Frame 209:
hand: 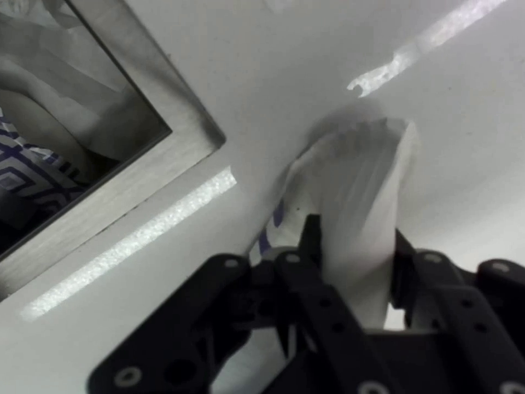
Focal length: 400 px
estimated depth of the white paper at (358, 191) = 150 millimetres
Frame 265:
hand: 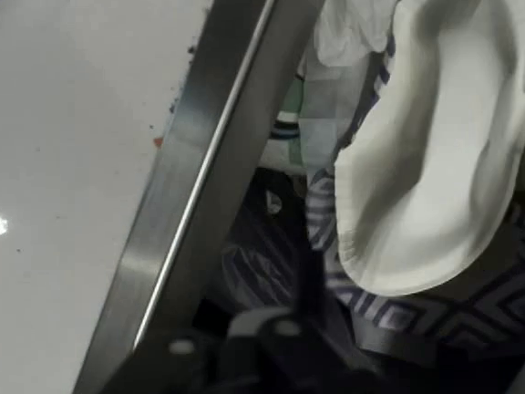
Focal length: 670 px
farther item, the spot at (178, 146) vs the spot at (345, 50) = the spot at (345, 50)
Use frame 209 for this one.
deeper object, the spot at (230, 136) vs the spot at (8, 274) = the spot at (8, 274)
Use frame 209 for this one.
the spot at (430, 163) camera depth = 174 millimetres
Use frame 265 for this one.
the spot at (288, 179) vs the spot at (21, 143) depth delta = 197 millimetres
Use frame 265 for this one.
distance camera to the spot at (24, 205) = 260 millimetres
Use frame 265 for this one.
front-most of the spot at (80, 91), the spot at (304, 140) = the spot at (80, 91)
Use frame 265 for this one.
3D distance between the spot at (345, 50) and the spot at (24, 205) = 197 millimetres
